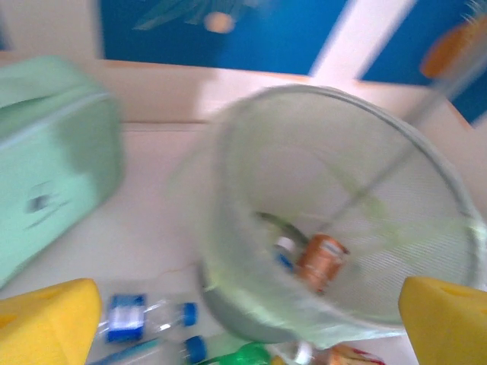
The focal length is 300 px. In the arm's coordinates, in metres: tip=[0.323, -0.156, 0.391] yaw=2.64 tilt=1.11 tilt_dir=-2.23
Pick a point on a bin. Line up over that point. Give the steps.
Bin: pixel (335, 190)
Going straight down, the gripper lands: below the image
Gap right in the image ~ 0.207 m
Gap up in the image ~ 0.229 m
Image right, in the arm's axes = (cos(yaw), sin(yaw)) = (cos(2.64), sin(2.64)) = (-0.877, 0.481)
Image up, in the arm's axes = (-sin(yaw), cos(yaw)) = (-0.481, -0.877)
Move = gap right * image right + gap up * image up = 0.207 * (-0.877, 0.481) + 0.229 * (-0.481, -0.877) = (-0.292, -0.101) m
Goal = tip + move = (0.323, -0.156) + (-0.292, -0.101) = (0.031, -0.257) m
Distance to move = sqrt((-0.292)**2 + (-0.101)**2) = 0.309 m
Already lined up (within 0.02 m)? 0.309 >= 0.02, so no
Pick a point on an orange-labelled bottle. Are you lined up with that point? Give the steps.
Orange-labelled bottle: pixel (322, 260)
Going straight down, the gripper lands: below the image
Gap right in the image ~ 0.202 m
Gap up in the image ~ 0.141 m
Image right, in the arm's axes = (cos(yaw), sin(yaw)) = (cos(2.64), sin(2.64)) = (-0.877, 0.481)
Image up, in the arm's axes = (-sin(yaw), cos(yaw)) = (-0.481, -0.877)
Move = gap right * image right + gap up * image up = 0.202 * (-0.877, 0.481) + 0.141 * (-0.481, -0.877) = (-0.245, -0.026) m
Goal = tip + move = (0.323, -0.156) + (-0.245, -0.026) = (0.078, -0.182) m
Distance to move = sqrt((-0.245)**2 + (-0.026)**2) = 0.246 m
Lined up (within 0.02 m)? 0.246 >= 0.02, so no
